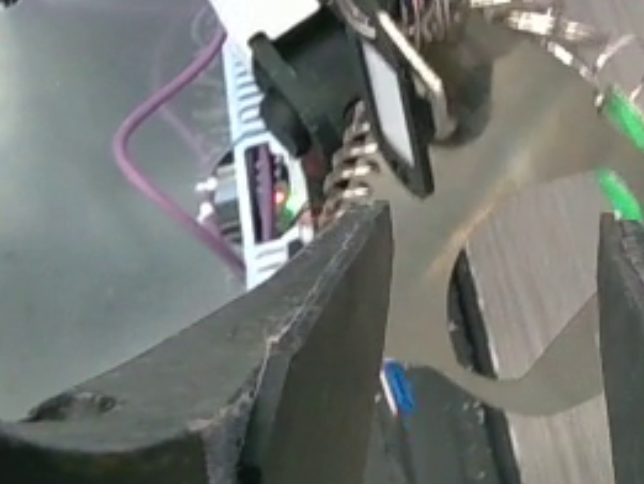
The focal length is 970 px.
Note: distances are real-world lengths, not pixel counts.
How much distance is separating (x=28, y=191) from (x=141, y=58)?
128 mm

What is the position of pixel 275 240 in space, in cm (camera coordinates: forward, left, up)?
(65.7, 2.8, 0.2)

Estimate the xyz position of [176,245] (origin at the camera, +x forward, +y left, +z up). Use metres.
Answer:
(0.673, 0.093, 0.000)

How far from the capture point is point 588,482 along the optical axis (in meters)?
0.53

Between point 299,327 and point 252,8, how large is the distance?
46.9cm

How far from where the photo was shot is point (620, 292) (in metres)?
0.12

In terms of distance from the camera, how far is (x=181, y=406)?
80mm

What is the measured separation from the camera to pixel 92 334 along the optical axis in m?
0.66

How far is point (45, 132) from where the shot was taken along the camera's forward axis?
0.75 metres

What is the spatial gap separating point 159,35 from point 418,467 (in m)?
0.40

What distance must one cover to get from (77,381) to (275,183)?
0.566 feet

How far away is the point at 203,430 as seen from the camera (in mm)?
69

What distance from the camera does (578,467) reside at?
1.770 feet

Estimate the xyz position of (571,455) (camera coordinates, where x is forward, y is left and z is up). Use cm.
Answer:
(54.4, -14.0, -12.0)

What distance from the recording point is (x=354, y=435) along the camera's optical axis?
0.12m

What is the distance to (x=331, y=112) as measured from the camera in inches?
21.12

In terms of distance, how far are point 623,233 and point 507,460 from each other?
44.7 cm

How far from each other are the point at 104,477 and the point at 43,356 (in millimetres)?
632
